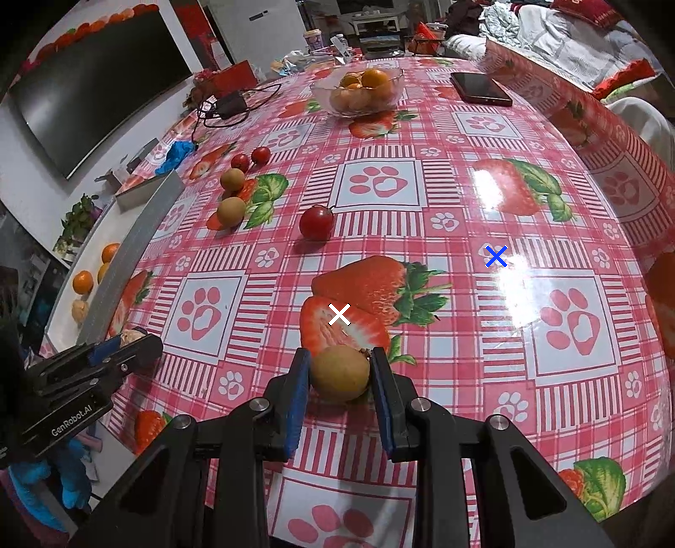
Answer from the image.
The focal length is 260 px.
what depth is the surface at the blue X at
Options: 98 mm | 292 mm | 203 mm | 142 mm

142 mm

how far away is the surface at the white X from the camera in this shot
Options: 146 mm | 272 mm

146 mm

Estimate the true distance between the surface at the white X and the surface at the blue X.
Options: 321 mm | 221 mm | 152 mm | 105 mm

105 mm

